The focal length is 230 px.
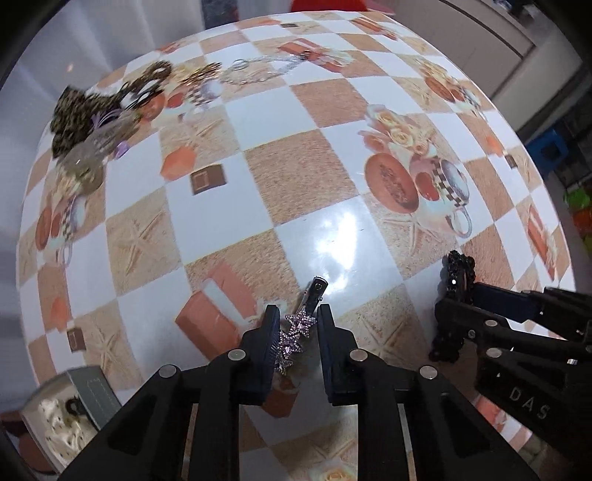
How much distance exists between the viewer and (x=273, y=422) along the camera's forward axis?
4.56 inches

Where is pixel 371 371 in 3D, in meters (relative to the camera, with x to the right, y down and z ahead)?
(0.025, 0.041, 0.068)

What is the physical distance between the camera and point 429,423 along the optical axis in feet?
0.142

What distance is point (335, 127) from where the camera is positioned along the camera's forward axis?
0.545 feet

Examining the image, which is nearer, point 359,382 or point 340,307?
point 359,382

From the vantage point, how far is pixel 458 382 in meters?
0.126

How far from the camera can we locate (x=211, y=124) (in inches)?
6.32

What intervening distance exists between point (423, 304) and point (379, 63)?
0.281 m

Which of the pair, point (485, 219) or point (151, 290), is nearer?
point (151, 290)

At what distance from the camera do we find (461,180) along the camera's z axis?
165 mm

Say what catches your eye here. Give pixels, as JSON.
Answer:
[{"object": "leopard scrunchie", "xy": [74, 115]}, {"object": "silver chain", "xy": [259, 70]}]

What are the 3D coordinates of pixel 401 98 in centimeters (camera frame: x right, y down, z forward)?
(10.9, -16.3, 18.4)

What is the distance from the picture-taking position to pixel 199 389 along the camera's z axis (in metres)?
0.063

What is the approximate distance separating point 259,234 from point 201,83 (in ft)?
0.606

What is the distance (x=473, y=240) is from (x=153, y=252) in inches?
9.78

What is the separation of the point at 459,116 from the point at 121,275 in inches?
14.84

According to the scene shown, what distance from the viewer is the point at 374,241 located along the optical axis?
0.146 m

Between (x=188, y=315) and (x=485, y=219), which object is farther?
(x=485, y=219)
